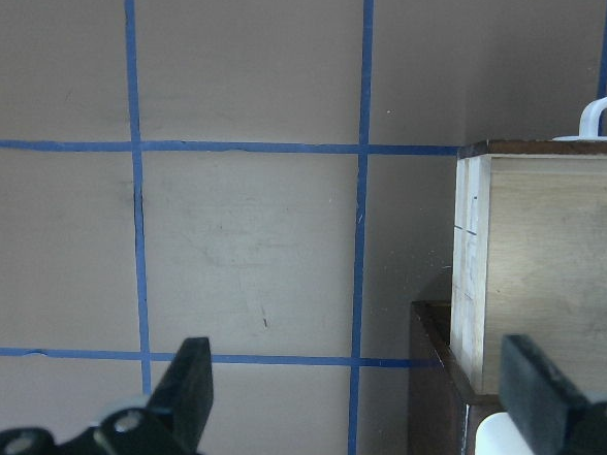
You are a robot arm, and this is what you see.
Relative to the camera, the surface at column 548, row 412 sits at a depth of 4.3 inches.
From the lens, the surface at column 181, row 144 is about 20.1 inches away.
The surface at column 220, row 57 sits 19.4 inches from the camera.
